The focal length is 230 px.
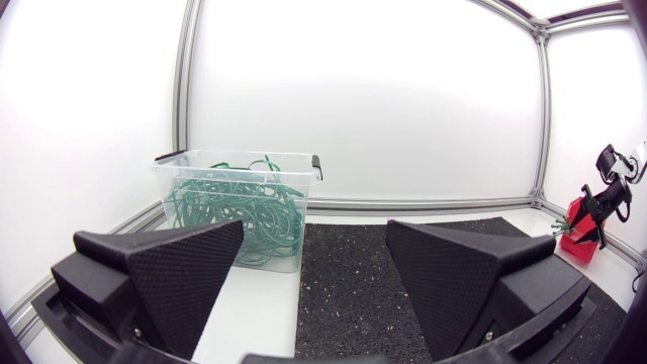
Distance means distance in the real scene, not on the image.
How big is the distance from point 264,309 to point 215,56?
0.625 meters

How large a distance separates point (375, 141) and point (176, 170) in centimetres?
49.4

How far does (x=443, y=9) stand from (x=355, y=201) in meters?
0.679

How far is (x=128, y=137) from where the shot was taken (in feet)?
1.237

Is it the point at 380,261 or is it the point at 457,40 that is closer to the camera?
the point at 380,261

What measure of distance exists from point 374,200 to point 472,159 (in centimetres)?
37.0

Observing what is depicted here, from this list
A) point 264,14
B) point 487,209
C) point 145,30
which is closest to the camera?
point 145,30

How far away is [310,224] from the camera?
0.510 m

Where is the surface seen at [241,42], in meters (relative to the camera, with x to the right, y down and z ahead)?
(-0.203, -0.340, 0.553)

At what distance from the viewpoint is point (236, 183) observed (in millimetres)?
301

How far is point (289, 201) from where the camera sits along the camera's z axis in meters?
0.311

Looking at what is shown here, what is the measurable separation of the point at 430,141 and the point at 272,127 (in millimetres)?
455

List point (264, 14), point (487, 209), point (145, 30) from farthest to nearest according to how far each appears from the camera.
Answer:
point (487, 209), point (264, 14), point (145, 30)

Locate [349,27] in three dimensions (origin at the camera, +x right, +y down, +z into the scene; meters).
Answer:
(0.097, -0.378, 0.548)

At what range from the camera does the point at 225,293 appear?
27.8cm

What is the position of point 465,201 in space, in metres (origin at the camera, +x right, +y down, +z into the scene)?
(0.490, 0.120, 0.619)

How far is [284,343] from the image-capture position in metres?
0.204

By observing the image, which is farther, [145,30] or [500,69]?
[500,69]

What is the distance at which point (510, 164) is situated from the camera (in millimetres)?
628

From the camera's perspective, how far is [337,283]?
0.311 metres

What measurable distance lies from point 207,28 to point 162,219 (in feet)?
1.788

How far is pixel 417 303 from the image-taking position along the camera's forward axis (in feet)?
0.241

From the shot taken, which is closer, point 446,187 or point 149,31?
point 149,31
